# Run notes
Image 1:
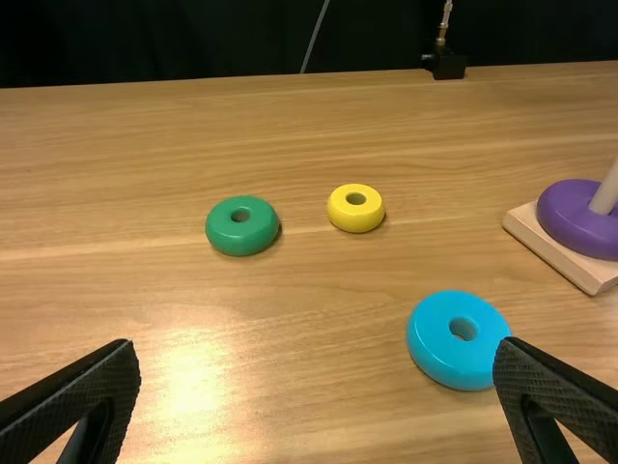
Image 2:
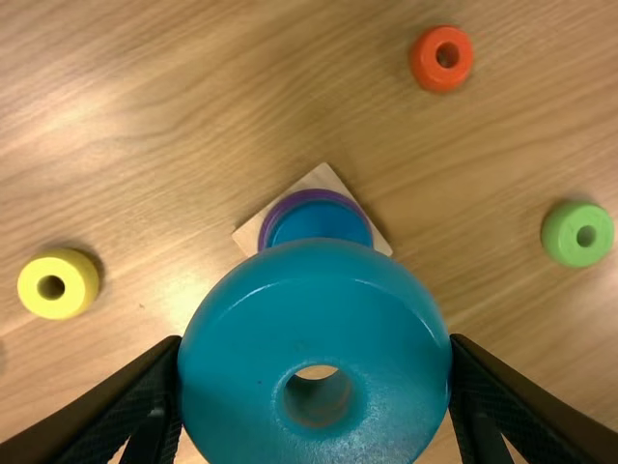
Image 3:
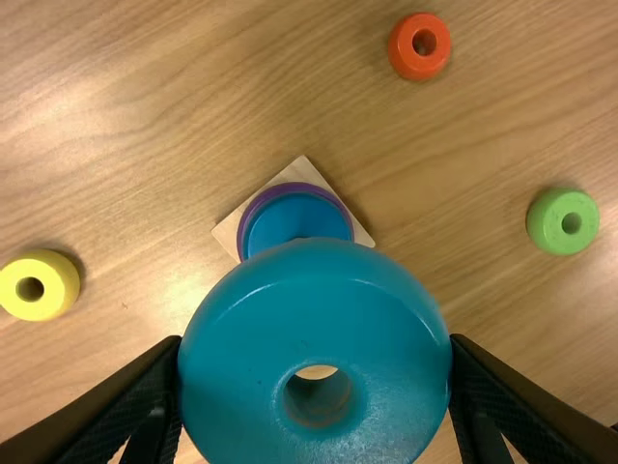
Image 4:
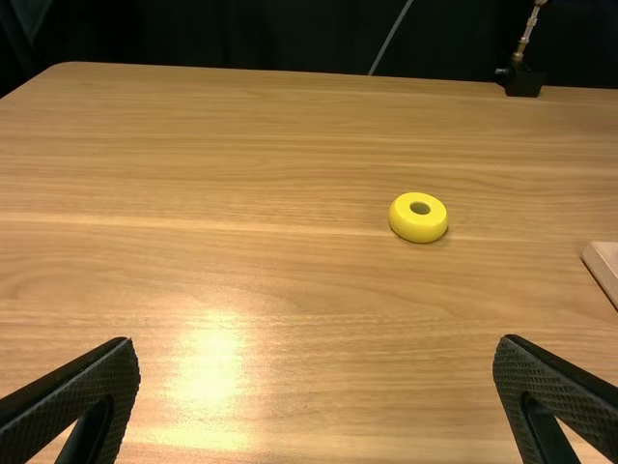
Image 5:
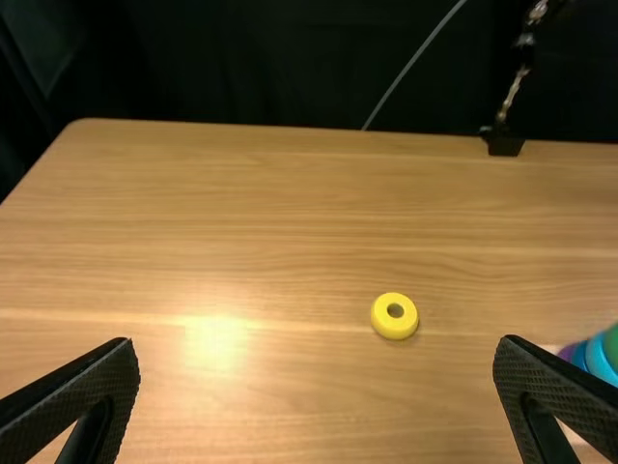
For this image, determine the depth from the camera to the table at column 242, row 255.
That's 44.1 cm.
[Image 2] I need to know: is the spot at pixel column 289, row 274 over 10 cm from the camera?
no
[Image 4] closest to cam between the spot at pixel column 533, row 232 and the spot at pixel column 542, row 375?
The nearer one is the spot at pixel column 542, row 375.
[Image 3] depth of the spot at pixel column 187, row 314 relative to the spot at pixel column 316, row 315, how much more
The spot at pixel column 187, row 314 is 20.9 cm farther back.
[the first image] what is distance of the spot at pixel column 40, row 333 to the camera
Estimated at 24.2 cm.
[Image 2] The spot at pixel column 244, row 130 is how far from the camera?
Approximately 26.9 cm.
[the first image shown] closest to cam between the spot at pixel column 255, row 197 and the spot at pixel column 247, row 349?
The closer one is the spot at pixel column 247, row 349.
